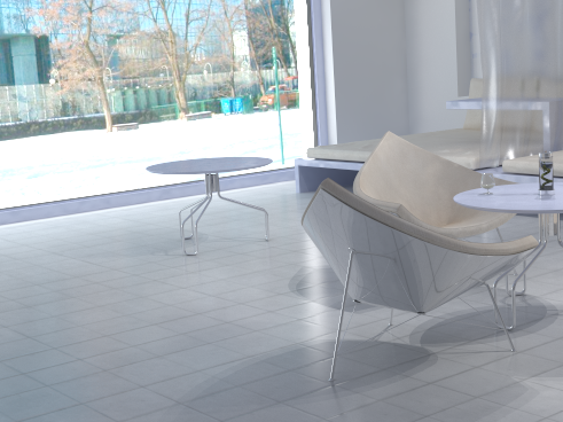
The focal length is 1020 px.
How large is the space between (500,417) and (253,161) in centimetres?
360

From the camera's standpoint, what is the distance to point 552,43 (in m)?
7.47

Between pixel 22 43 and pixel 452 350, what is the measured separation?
272 inches

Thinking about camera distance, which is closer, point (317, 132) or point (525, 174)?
point (525, 174)

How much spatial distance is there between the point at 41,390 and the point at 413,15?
7.31 meters

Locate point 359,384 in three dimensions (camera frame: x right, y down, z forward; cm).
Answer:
(29, 64, 373)

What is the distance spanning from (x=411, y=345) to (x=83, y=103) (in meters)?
6.78

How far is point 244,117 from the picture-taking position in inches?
452

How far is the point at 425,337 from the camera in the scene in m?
4.28

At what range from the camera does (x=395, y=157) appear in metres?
5.59

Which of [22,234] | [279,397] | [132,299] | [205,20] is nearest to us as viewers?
[279,397]

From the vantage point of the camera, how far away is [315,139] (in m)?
10.1

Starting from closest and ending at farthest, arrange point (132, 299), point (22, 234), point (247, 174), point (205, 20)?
point (132, 299)
point (22, 234)
point (247, 174)
point (205, 20)

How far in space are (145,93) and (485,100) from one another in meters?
4.52

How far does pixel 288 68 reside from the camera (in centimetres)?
1179

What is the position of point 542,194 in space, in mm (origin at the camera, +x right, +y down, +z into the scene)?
(1159, -74, 4481)

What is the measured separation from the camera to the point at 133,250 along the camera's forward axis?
668 cm

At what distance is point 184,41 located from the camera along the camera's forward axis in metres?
10.9

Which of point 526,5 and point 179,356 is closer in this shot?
point 179,356

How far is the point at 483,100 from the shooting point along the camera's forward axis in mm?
7217

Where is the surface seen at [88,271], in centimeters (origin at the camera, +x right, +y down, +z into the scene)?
(-115, 36, 610)

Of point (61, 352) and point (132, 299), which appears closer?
point (61, 352)

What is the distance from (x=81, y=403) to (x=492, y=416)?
147cm
